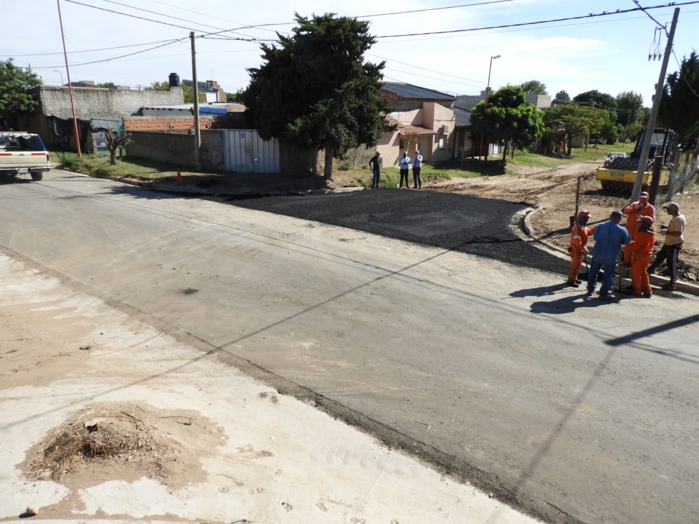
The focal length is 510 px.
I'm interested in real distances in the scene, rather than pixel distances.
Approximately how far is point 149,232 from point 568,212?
499 inches

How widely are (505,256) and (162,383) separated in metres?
8.09

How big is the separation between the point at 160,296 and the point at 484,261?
6691mm

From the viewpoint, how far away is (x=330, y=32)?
754 inches

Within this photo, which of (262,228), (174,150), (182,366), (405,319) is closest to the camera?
(182,366)

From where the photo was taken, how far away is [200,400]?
5586mm

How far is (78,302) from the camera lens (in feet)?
27.9

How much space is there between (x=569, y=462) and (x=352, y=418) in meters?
2.11

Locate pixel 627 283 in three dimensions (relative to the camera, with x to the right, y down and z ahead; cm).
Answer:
(546, 42, 996)

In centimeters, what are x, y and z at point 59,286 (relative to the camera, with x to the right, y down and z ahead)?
(-524, 45, 920)

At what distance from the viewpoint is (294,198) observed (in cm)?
1842

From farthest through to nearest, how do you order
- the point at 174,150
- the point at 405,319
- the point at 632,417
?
the point at 174,150, the point at 405,319, the point at 632,417

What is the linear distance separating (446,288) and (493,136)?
1074 inches

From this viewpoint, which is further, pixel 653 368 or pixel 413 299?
pixel 413 299

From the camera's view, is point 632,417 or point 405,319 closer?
point 632,417

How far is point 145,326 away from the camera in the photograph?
25.0ft

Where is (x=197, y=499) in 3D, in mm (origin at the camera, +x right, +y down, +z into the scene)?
(-1197, 1869, 3994)

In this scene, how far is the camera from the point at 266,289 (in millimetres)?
9031

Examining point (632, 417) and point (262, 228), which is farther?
point (262, 228)

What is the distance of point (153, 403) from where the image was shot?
536 cm

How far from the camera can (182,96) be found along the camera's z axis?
4309 centimetres

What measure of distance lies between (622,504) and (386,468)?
1.96 metres

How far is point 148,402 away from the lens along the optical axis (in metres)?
5.40
